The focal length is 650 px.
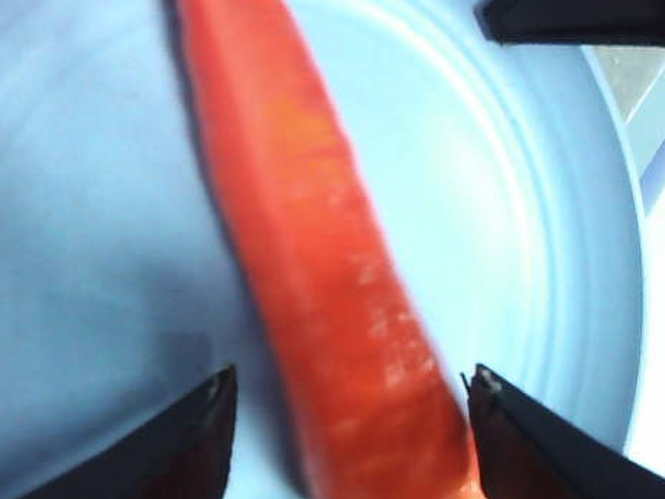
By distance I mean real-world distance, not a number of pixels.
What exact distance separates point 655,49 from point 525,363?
0.720 feet

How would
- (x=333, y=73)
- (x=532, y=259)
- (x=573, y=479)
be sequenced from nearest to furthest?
1. (x=573, y=479)
2. (x=333, y=73)
3. (x=532, y=259)

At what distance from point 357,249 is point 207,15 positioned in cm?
5.8

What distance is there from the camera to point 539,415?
0.345 feet

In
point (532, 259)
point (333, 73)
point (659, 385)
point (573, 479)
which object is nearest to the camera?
point (573, 479)

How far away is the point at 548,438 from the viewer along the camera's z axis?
0.10 m

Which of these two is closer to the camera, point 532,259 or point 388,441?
point 388,441

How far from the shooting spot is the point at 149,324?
150 mm

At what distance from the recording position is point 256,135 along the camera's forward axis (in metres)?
0.14

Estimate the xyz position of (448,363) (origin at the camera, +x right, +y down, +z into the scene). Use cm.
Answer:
(3.3, 3.3, 18.7)

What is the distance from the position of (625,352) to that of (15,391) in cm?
17.2

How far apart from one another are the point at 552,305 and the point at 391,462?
96mm

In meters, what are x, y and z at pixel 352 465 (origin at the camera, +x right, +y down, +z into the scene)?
(0.004, 0.044, 0.132)

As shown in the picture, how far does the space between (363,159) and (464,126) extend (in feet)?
0.12

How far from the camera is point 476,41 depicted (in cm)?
19.0

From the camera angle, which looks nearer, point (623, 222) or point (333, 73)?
point (333, 73)

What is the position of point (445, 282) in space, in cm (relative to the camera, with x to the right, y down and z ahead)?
(3.3, 1.0, 19.1)

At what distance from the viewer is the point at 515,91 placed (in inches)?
7.83

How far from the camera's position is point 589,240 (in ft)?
0.68

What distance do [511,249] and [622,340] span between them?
0.156 ft

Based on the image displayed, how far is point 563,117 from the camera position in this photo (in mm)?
205

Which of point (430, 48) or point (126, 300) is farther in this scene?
point (430, 48)

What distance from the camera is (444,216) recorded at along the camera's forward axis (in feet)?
0.63
